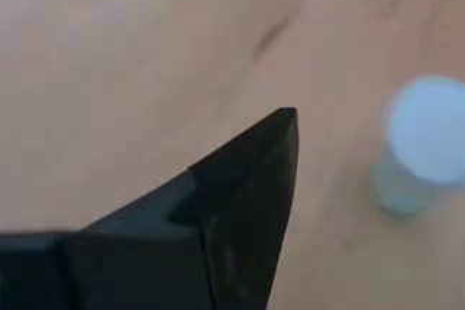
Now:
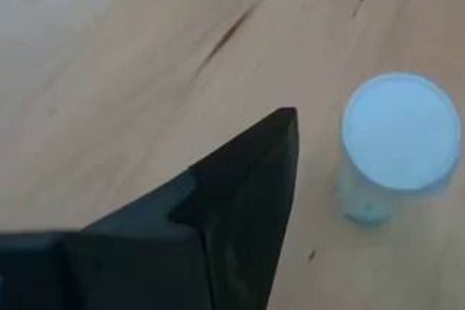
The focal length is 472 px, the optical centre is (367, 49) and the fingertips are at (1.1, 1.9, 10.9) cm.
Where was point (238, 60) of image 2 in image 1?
[279, 61]
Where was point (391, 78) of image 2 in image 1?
[428, 81]
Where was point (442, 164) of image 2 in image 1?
out of view
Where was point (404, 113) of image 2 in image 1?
[442, 114]
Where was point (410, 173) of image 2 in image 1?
[444, 167]
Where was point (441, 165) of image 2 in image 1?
out of view
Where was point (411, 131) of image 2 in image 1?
[448, 130]
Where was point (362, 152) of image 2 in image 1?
[403, 147]
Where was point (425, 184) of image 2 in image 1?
[460, 178]
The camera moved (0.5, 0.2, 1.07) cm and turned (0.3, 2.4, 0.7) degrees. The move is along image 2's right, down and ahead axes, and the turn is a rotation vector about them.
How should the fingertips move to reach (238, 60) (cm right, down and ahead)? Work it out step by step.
Same point in image 1: (279, 61)
Lens distortion: small
With the camera's turn undone = (279, 61) rotated by (-0.3, -2.4, -0.7) degrees = (259, 65)
Parallax in x = 259 - 238 = 21 px
Pixels from centre = 259 - 367 = -108 px
Depth = (focal length * move right - pixels from centre * move ahead) / parallax = (472 * 0.5 - (-108) * 1.07) / 21 = (236 - (-115.56)) / 21 = 351.56 / 21 = 16.7 cm
Right of the camera = (x - centre x) * depth / focal length = (238 - 367) * 16.7 / 472 = -4.6 cm
Down from the camera = (y - centre y) * depth / focal length = (60 - 49) * 16.7 / 472 = 0.4 cm
From the fingertips = (right, down, depth) - fingertips = (-4.6, 0.4, 16.7) - (1.1, 1.9, 10.9) = (-5.7, -1.5, 5.8) cm
Between the fingers? no
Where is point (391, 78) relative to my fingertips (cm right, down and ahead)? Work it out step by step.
Same point in image 1: (428, 81)
Lens distortion: small
With the camera's turn undone = (428, 81) rotated by (-0.3, -2.4, -0.7) degrees = (408, 83)
Parallax in x = 408 - 391 = 17 px
Pixels from centre = 408 - 367 = 41 px
Depth = (focal length * move right - pixels from centre * move ahead) / parallax = (472 * 0.5 - 41 * 1.07) / 17 = (236 - 43.87) / 17 = 192.13 / 17 = 11.3 cm
Right of the camera = (x - centre x) * depth / focal length = (391 - 367) * 11.3 / 472 = 0.6 cm
Down from the camera = (y - centre y) * depth / focal length = (78 - 49) * 11.3 / 472 = 0.7 cm
From the fingertips = (right, down, depth) - fingertips = (0.6, 0.7, 11.3) - (1.1, 1.9, 10.9) = (-0.5, -1.2, 0.4) cm
Between the fingers? maybe
